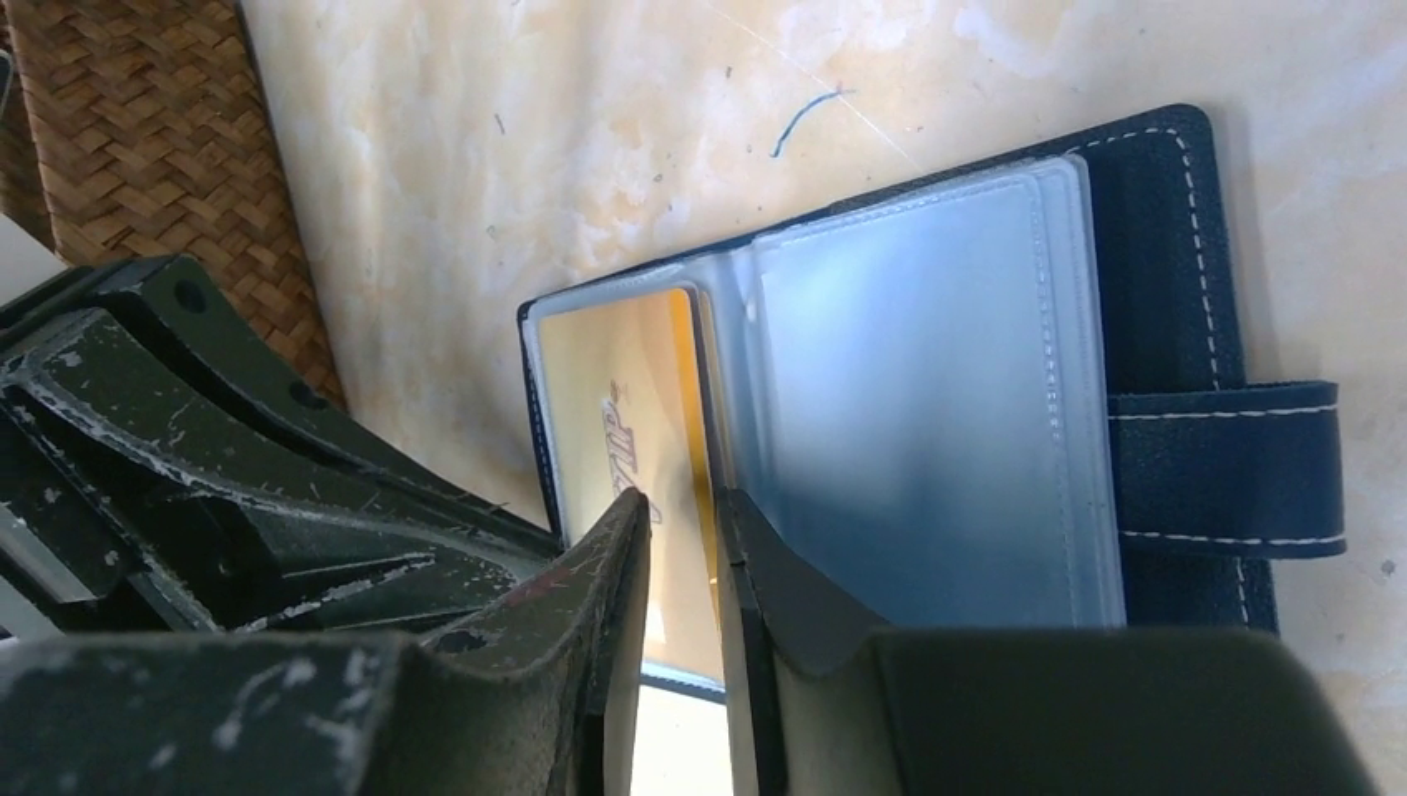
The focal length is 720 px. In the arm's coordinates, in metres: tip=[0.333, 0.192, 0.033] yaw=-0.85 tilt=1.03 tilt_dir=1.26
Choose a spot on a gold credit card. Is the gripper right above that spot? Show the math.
Gold credit card: pixel (618, 347)
Going straight down, the gripper lands at: (705, 497)
Error right in the image: about -0.025 m
Error up in the image: about 0.032 m
Image right, in the arm's axes = (cos(yaw), sin(yaw)) = (cos(-0.85), sin(-0.85)) = (0.660, -0.751)
Image up, in the arm's axes = (-sin(yaw), cos(yaw)) = (0.751, 0.660)
Move = error right * image right + error up * image up = -0.025 * (0.660, -0.751) + 0.032 * (0.751, 0.660) = (0.008, 0.040) m
Target = tip + move = (0.333, 0.192) + (0.008, 0.040) = (0.341, 0.232) m
Length of the move = sqrt(0.008^2 + 0.040^2) = 0.041 m
Lined up (within 0.02 m)? 0.041 >= 0.02, so no
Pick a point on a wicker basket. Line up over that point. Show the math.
Wicker basket: pixel (153, 181)
Going straight down, the gripper lands at: (705, 497)
Error right in the image: about -0.229 m
Error up in the image: about 0.096 m
Image right, in the arm's axes = (cos(yaw), sin(yaw)) = (cos(-0.85), sin(-0.85)) = (0.660, -0.751)
Image up, in the arm's axes = (-sin(yaw), cos(yaw)) = (0.751, 0.660)
Move = error right * image right + error up * image up = -0.229 * (0.660, -0.751) + 0.096 * (0.751, 0.660) = (-0.079, 0.235) m
Target = tip + move = (0.333, 0.192) + (-0.079, 0.235) = (0.254, 0.427) m
Length of the move = sqrt((-0.079)^2 + 0.235^2) = 0.248 m
Lined up before the move (within 0.02 m)? 0.248 >= 0.02, so no
